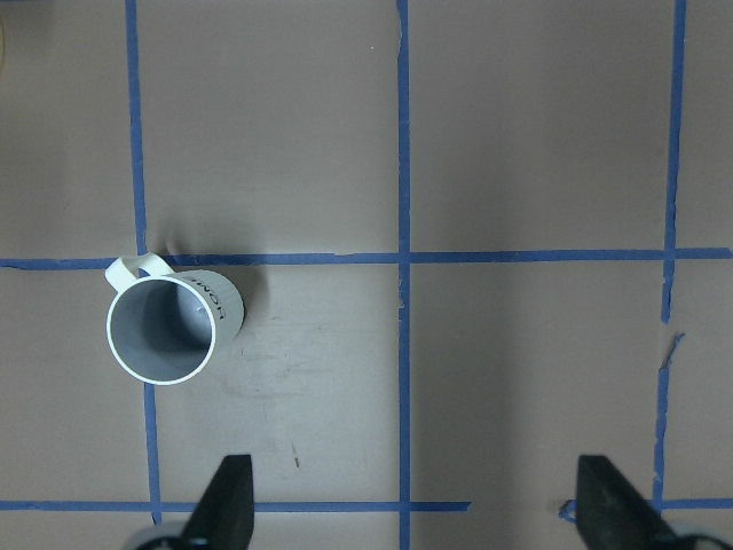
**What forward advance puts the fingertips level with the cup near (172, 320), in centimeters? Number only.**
33.2

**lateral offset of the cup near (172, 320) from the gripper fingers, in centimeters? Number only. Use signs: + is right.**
-19.8

